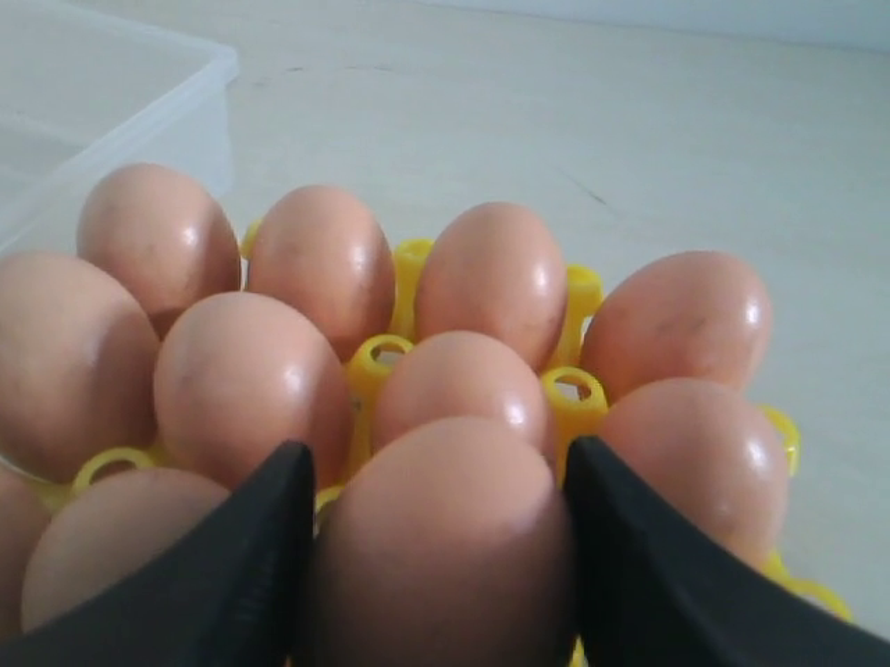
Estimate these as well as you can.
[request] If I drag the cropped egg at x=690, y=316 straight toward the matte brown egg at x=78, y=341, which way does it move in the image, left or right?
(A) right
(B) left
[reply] (B) left
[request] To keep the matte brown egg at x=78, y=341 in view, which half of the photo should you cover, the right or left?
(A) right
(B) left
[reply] (A) right
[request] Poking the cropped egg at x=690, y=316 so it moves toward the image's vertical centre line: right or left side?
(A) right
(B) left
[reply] (A) right
